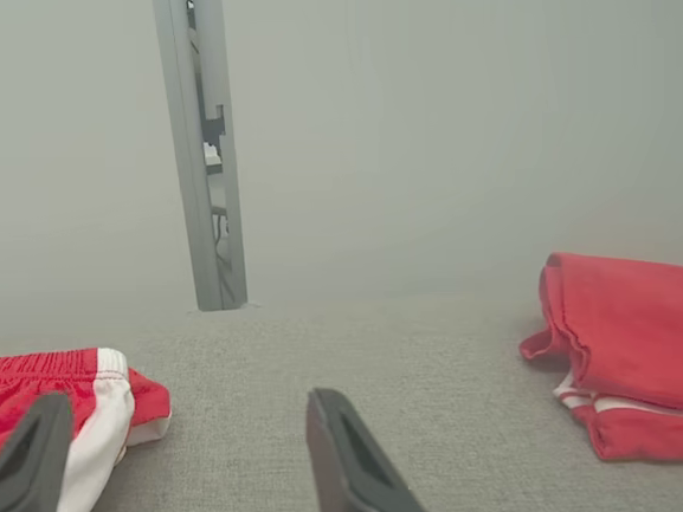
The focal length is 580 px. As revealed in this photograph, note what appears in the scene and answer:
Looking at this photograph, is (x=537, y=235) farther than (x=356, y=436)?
Yes

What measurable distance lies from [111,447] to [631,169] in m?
0.734

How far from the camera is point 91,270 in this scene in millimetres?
776

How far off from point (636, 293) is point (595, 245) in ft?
1.529

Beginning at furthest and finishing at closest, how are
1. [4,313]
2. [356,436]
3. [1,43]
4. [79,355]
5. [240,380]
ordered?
[4,313]
[1,43]
[240,380]
[79,355]
[356,436]

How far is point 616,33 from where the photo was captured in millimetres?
750

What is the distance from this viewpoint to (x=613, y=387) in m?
0.321

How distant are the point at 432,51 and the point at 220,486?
596 millimetres

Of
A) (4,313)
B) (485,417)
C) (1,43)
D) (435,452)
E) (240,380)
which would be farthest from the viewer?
(4,313)

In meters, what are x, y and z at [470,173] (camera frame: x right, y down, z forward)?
(0.149, -0.096, 0.789)

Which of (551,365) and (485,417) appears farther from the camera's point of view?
(551,365)

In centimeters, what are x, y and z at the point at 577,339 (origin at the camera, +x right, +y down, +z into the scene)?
(12.1, 4.6, 35.1)

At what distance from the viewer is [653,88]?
2.541 feet

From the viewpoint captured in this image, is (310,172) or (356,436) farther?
(310,172)

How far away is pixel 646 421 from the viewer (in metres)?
0.309

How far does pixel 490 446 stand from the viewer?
1.010 ft

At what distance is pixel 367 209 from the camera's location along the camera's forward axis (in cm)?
79.4

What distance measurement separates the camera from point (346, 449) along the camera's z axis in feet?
0.300

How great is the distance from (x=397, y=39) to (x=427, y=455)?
0.547 meters

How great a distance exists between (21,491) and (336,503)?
4.6 cm

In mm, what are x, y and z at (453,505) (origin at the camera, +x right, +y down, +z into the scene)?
(48, 109, 268)

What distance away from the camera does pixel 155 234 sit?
0.770 m

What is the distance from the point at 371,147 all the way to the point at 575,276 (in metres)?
0.404
